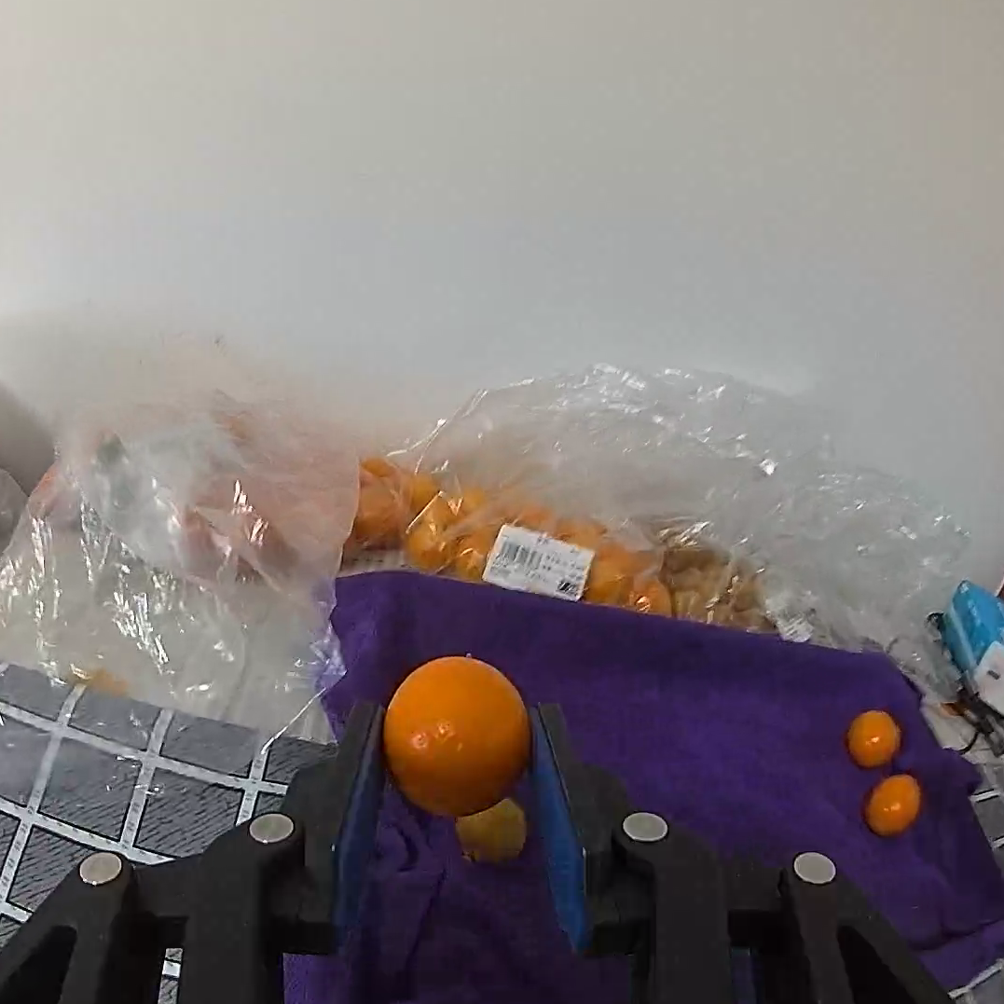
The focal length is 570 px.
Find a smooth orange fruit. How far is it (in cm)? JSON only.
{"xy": [458, 734], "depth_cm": 10.2}
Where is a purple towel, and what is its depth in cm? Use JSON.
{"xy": [698, 720], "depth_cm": 27.2}
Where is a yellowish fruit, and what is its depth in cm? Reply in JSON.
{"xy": [495, 830], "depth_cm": 18.5}
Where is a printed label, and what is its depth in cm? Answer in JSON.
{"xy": [540, 561], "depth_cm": 32.7}
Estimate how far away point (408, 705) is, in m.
0.106
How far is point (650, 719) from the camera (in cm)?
26.8
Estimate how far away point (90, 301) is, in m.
0.344
